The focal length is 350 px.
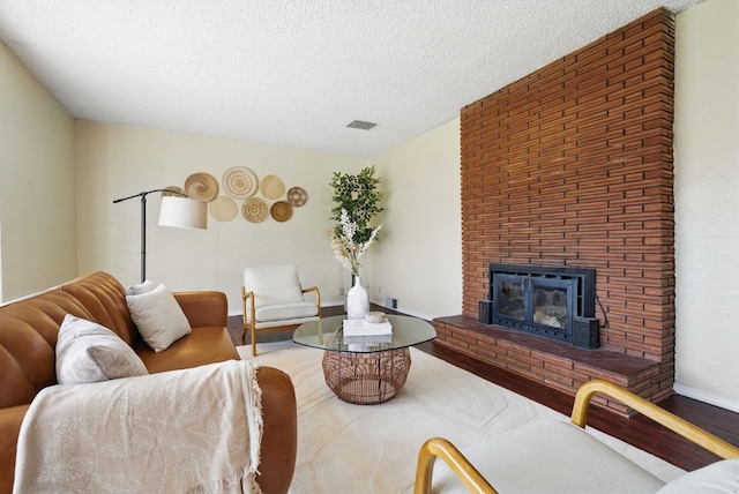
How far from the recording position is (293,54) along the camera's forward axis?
108 inches

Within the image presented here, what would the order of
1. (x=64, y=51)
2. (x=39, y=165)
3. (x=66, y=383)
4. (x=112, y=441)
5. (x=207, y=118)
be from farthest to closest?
1. (x=207, y=118)
2. (x=39, y=165)
3. (x=64, y=51)
4. (x=66, y=383)
5. (x=112, y=441)

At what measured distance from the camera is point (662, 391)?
7.45 ft

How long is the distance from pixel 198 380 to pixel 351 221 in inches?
170

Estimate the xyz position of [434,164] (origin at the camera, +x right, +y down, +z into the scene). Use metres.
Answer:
(0.86, -1.08, 4.53)

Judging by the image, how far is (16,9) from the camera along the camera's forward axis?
7.21 feet

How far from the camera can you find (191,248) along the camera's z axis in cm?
474

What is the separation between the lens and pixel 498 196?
3.47 metres

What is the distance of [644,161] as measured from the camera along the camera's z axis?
2.37 meters

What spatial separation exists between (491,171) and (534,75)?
2.99ft

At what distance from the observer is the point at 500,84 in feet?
10.9

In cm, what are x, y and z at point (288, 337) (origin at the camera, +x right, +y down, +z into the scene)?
(-91, 102, 387)

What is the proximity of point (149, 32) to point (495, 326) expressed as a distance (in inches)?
145

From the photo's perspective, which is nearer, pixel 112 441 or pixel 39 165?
pixel 112 441

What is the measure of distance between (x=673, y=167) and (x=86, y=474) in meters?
3.35

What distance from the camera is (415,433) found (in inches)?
73.4

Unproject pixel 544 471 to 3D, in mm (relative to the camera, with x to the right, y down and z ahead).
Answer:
(481, 617, 950)

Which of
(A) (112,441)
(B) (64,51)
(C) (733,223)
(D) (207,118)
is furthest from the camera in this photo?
(D) (207,118)

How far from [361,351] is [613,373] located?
1584mm

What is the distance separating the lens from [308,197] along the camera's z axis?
5.53 meters

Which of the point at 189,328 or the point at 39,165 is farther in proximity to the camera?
the point at 39,165

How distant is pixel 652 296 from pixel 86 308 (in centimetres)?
334

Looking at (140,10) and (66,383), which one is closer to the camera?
(66,383)
